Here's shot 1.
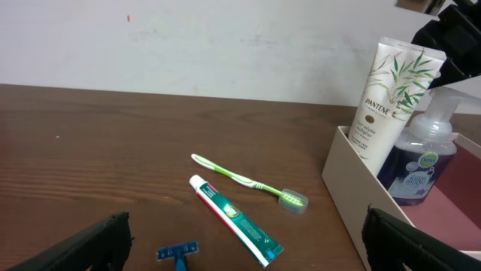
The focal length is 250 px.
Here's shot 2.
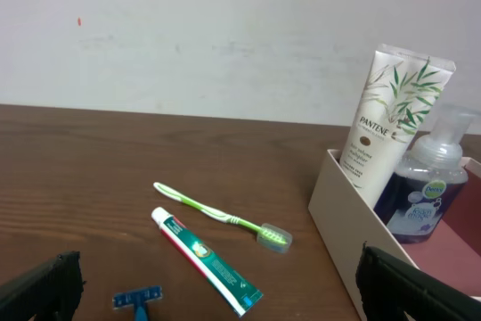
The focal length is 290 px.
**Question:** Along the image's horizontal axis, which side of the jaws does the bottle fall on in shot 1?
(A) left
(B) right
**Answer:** B

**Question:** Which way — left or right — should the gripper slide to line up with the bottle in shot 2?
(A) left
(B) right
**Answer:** B

